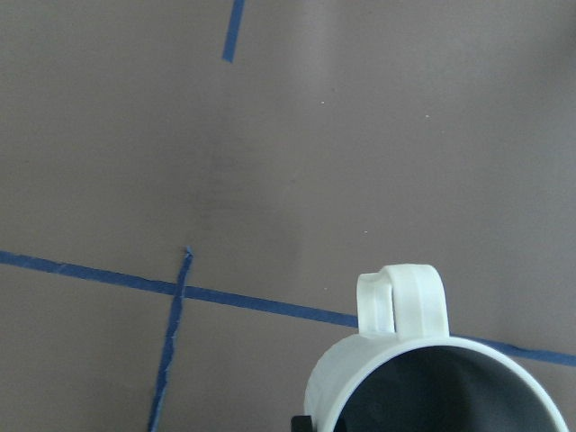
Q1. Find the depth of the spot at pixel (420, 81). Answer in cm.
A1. 38.5 cm.

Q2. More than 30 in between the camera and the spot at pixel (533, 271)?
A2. No.

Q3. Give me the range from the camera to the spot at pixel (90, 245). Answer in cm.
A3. 34.5 cm.

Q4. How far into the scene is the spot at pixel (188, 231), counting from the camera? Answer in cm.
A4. 35.3 cm.

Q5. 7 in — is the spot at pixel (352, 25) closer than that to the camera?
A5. No.

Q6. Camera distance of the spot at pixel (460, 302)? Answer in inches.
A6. 14.3 in.

